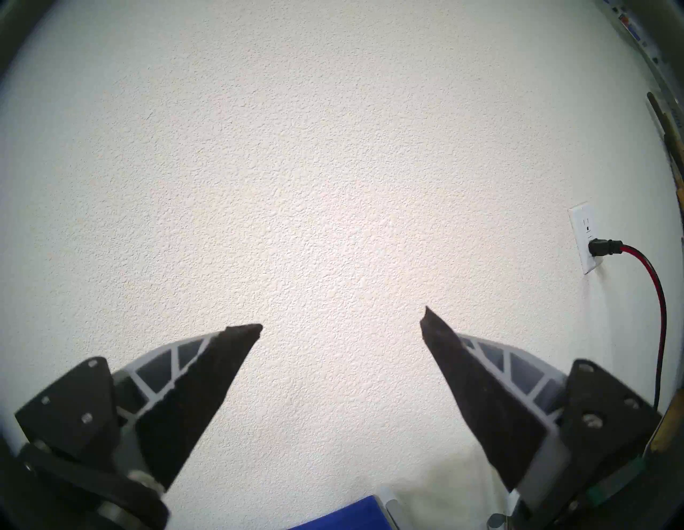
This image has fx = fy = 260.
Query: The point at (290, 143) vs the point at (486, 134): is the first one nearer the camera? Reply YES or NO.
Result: YES
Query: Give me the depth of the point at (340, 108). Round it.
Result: It's about 31 cm away.
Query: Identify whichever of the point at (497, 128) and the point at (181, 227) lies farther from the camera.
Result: The more distant is the point at (497, 128).
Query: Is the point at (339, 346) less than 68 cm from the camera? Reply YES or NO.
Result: YES
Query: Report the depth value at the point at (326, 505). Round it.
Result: It's roughly 27 cm from the lens.
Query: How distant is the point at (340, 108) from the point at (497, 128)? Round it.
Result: They're about 24 cm apart.
